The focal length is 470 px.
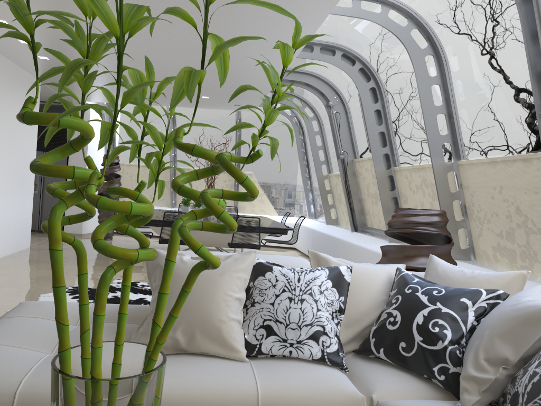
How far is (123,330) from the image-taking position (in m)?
0.95

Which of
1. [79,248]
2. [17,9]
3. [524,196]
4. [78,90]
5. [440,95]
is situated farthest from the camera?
[78,90]

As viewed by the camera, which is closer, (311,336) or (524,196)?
(311,336)

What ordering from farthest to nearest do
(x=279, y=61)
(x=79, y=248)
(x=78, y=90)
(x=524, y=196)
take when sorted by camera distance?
1. (x=78, y=90)
2. (x=279, y=61)
3. (x=524, y=196)
4. (x=79, y=248)

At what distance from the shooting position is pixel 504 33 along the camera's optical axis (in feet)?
12.3

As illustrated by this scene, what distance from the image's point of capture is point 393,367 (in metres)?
2.21

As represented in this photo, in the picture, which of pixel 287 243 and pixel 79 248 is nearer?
pixel 79 248

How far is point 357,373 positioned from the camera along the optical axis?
7.21ft

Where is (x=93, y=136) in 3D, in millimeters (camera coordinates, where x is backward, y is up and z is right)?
(-818, 117, -309)

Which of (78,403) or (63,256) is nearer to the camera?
(78,403)

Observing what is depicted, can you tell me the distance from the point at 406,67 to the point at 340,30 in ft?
2.92

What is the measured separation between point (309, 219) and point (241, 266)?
28.0 feet

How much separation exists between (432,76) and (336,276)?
3320 millimetres

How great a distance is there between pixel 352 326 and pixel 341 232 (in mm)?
5725

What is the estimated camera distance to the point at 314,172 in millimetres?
10634

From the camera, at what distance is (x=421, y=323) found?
2162 millimetres

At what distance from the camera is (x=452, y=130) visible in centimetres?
473

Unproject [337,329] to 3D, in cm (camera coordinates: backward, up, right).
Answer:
(-230, -62, 33)

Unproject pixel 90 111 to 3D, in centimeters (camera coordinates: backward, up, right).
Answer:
(-1023, 200, -394)

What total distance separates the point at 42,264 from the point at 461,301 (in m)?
6.16

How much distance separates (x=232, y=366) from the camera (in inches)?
82.6

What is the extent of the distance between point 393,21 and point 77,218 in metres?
4.35

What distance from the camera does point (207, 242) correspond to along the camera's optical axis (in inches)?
297
